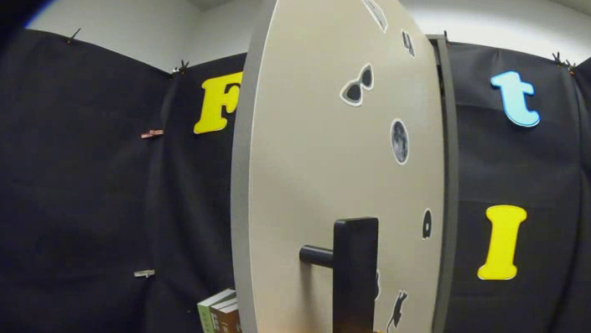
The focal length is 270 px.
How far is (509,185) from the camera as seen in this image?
249mm

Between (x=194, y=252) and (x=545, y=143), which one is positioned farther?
(x=194, y=252)

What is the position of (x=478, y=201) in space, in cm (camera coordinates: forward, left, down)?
(26.2, -20.7, 3.9)

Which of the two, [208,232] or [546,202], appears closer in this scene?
[546,202]

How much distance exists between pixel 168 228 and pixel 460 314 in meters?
0.48

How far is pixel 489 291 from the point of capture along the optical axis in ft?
0.78

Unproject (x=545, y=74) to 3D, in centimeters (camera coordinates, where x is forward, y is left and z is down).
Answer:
(24.0, -31.9, -17.5)

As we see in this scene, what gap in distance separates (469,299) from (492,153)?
0.21 metres

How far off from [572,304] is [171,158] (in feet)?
2.22

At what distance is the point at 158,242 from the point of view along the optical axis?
17.35 inches

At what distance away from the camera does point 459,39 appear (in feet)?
0.99

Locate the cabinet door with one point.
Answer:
(322,181)

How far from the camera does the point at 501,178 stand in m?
0.25

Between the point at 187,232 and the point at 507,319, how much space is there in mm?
498

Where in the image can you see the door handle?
(354,283)

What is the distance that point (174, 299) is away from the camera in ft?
1.35

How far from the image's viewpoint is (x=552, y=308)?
0.19 metres

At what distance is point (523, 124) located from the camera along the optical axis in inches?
9.80
